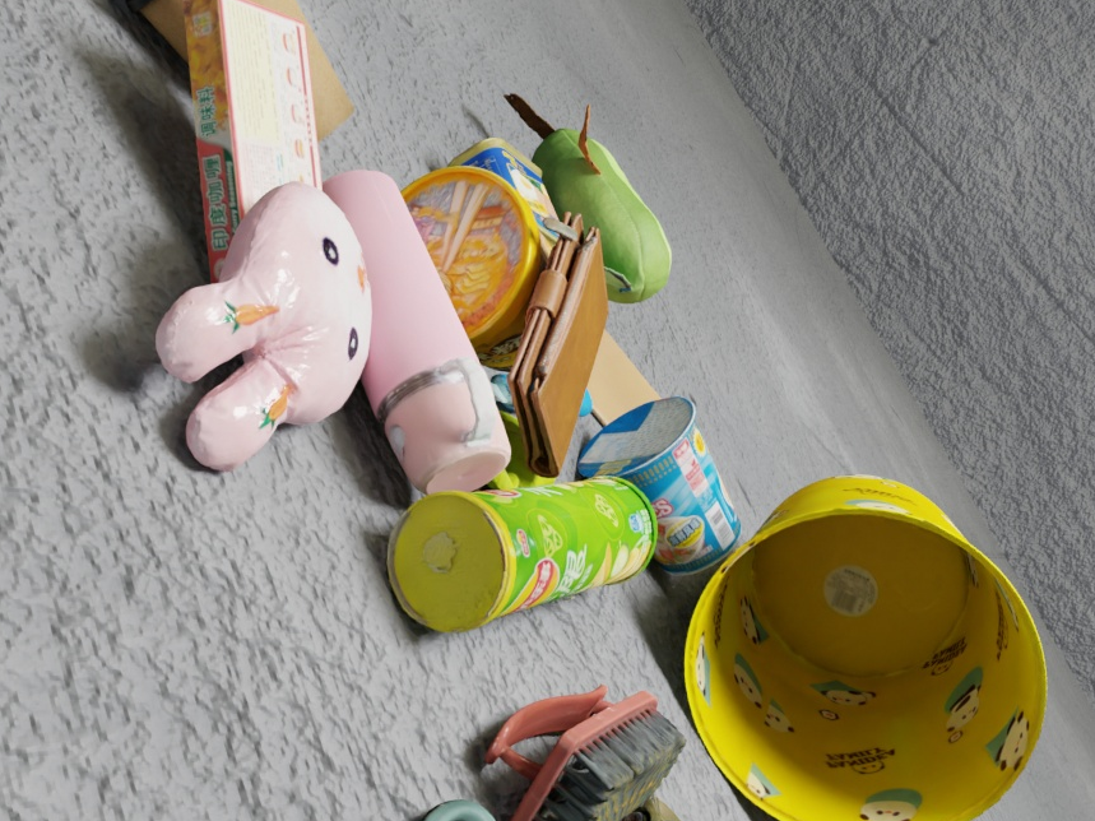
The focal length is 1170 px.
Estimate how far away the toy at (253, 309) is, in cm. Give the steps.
Edges: (258, 199), (258, 451)
True span across the line of sight ~ 12.2 cm
Span in pixels = 451 - 199 = 252 px
Distance = focal length * true span / span in pixels = 1170 * 12.2 / 252 = 56.6 cm
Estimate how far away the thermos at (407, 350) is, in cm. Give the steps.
Edges: (329, 179), (476, 490)
True span across the line of sight ~ 19.5 cm
Span in pixels = sqrt((476 - 329)**2 + (490 - 179)**2) = 344 px
Distance = focal length * true span / span in pixels = 1170 * 19.5 / 344 = 66.3 cm
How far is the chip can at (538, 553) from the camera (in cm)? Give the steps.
Edges: (385, 562), (657, 536)
True span across the line of sight ~ 15.9 cm
Span in pixels = sqrt((657 - 385)**2 + (562 - 536)**2) = 273 px
Distance = focal length * true span / span in pixels = 1170 * 15.9 / 273 = 68.1 cm
